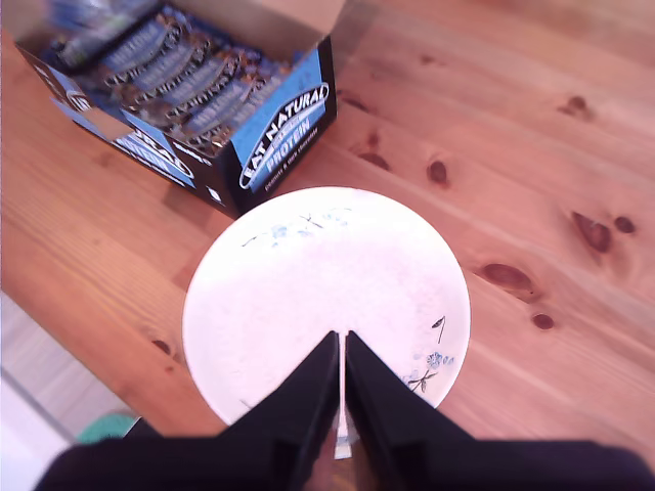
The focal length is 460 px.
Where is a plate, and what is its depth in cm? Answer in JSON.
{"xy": [329, 276], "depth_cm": 35.3}
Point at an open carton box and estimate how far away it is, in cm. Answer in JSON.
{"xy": [206, 92], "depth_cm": 41.1}
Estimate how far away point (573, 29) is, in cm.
47.3
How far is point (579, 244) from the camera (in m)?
0.36
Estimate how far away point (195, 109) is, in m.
0.40
